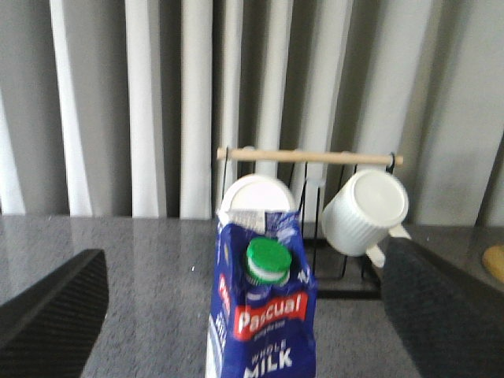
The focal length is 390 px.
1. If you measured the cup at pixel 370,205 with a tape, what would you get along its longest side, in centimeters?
11.9 cm end to end.
